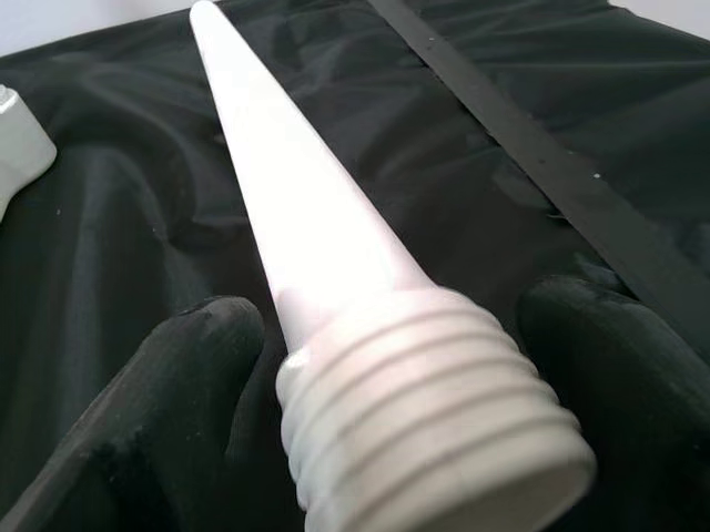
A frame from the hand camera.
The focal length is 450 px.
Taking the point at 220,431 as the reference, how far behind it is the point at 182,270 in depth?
about 0.081 metres
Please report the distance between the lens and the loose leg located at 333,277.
about 0.099 metres
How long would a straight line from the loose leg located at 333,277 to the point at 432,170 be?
about 0.089 metres
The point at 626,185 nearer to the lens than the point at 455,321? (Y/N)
N
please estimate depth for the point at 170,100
about 0.253 metres
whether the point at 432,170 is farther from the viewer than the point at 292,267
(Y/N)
Y
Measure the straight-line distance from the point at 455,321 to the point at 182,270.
about 0.116 metres
